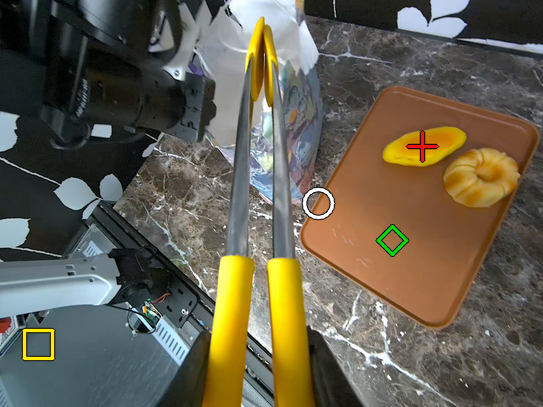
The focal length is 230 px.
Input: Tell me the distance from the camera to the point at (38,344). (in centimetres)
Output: 51.4 centimetres.
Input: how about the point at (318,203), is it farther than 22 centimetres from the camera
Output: Yes.
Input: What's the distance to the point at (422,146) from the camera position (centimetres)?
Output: 42.4 centimetres.
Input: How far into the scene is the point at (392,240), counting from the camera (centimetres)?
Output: 42.5 centimetres.
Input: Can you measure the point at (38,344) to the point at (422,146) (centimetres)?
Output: 94.3 centimetres.
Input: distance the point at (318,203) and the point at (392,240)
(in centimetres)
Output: 14.4 centimetres.
